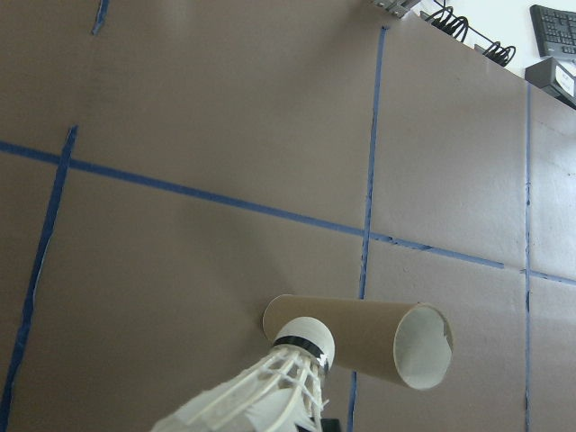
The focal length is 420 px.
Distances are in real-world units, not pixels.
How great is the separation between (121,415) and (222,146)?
318 mm

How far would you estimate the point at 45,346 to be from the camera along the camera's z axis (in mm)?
407

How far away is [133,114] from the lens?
47.3 cm

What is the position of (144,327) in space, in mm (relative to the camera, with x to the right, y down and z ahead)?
(-153, 111, 453)

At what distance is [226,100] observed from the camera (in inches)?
20.92

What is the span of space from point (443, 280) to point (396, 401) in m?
0.203

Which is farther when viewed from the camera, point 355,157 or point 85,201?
point 355,157

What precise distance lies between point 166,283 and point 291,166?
220 mm

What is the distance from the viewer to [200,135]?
509 millimetres

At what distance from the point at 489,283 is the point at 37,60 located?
28.65 inches

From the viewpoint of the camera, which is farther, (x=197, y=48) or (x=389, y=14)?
(x=389, y=14)

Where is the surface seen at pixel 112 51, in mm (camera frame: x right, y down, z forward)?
(-194, -191, 470)

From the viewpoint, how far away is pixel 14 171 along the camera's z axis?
1.350 feet

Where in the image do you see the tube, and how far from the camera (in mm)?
(361, 340), 357 mm

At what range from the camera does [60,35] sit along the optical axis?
44.6cm

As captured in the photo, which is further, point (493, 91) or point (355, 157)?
point (493, 91)

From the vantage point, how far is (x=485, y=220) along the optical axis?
748 mm

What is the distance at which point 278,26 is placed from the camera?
1.914 feet
